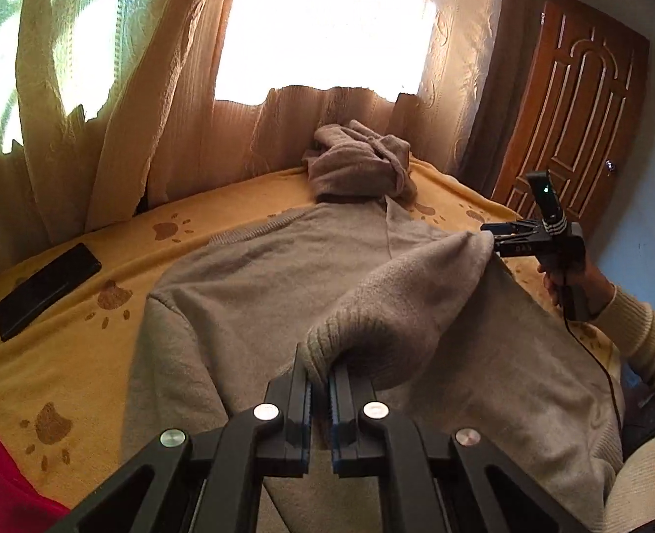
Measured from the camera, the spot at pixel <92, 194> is 293 millimetres away.
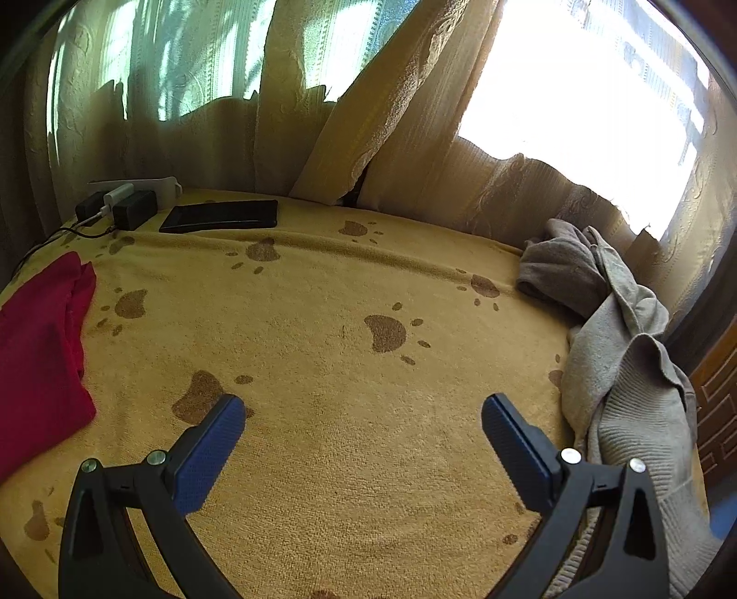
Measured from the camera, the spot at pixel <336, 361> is 214 millimetres away.
